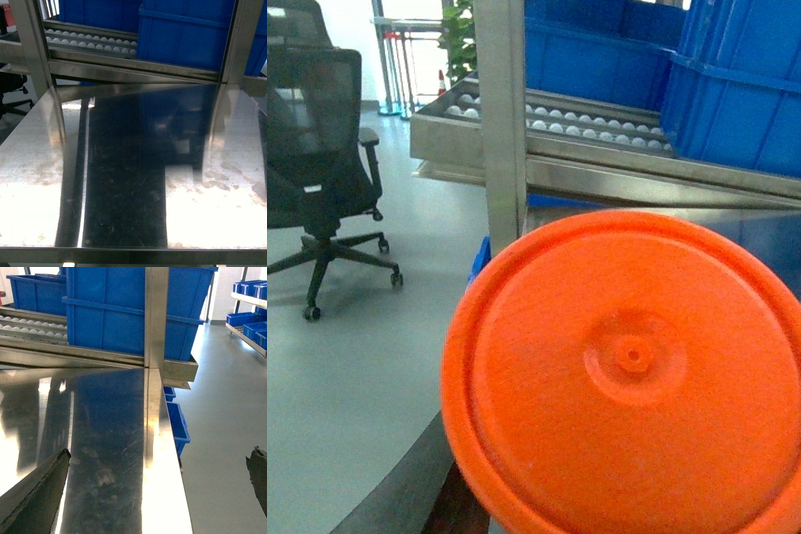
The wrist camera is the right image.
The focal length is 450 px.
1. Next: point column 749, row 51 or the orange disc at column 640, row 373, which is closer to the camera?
The orange disc at column 640, row 373.
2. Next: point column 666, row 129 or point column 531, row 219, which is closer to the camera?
Point column 531, row 219.
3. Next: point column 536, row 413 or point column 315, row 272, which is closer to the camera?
Point column 536, row 413.
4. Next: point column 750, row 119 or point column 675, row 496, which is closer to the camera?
Point column 675, row 496.
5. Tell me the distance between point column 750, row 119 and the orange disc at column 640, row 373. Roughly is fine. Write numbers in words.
Eighty-three centimetres.
